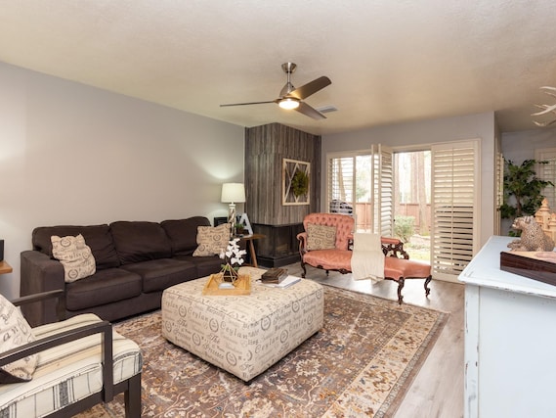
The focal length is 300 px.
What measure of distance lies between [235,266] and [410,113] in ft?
11.7

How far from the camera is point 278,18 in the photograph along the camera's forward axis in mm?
2188

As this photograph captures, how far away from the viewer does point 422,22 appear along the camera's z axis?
7.25 ft

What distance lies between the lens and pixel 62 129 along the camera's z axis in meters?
3.47

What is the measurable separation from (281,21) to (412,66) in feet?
4.86

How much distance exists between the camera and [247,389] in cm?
202

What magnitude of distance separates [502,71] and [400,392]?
3168 millimetres

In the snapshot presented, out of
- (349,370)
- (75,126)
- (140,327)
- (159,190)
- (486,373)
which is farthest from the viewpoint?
(159,190)

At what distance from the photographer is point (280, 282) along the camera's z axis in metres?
2.76

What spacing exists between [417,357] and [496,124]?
4278 millimetres

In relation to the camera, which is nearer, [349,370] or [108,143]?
[349,370]

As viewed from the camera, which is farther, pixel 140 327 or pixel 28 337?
pixel 140 327

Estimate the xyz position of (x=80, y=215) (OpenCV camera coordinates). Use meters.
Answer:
(-2.37, 0.08, 3.64)

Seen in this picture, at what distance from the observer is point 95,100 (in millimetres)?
3706

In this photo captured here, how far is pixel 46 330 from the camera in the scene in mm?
1798

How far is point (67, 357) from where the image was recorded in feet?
4.98

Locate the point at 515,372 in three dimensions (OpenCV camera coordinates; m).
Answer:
(0.89, 0.61, 1.12)

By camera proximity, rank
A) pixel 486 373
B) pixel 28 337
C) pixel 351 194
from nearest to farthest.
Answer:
pixel 486 373, pixel 28 337, pixel 351 194

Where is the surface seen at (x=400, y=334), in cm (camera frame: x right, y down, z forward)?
(115, 118, 283)

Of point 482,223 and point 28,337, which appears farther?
point 482,223

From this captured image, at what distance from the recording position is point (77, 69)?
10.3 ft

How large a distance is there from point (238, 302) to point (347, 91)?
9.17 feet

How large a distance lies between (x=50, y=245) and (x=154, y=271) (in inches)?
40.7
